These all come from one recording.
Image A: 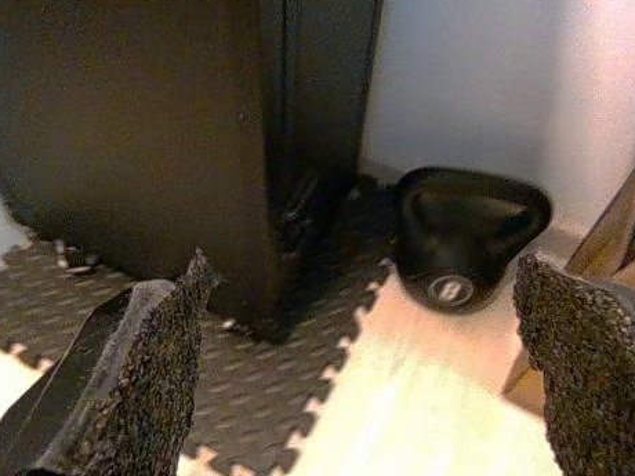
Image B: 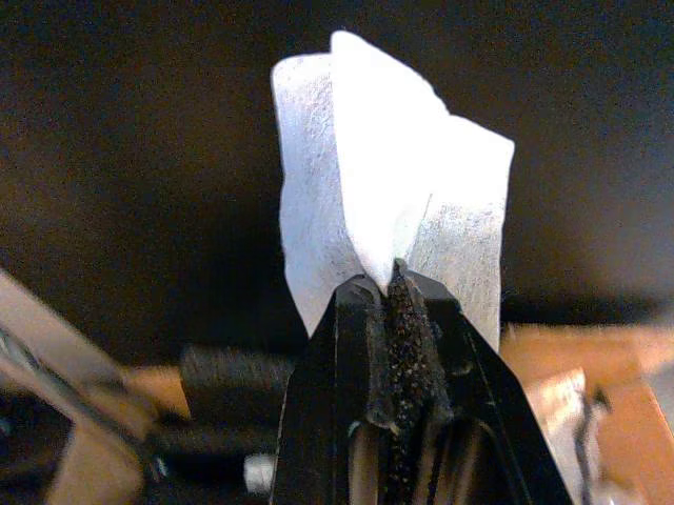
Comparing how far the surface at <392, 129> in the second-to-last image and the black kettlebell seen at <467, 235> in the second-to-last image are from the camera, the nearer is the black kettlebell seen at <467, 235> in the second-to-last image.
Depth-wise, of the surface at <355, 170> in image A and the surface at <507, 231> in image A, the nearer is the surface at <507, 231> in image A.
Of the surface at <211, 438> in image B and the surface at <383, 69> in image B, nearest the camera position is the surface at <383, 69> in image B.
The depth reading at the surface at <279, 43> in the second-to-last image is 47.2 cm.
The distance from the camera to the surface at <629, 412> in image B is 34.6 cm.
